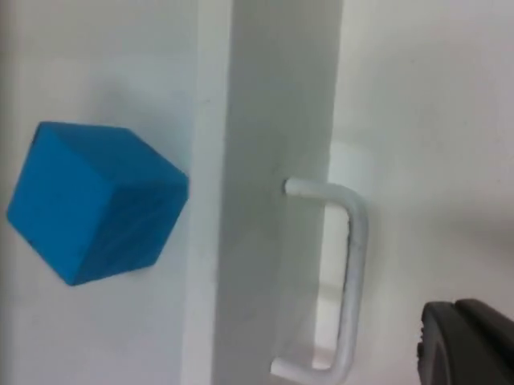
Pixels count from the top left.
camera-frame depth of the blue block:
18.8 centimeters
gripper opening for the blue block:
6.8 centimeters
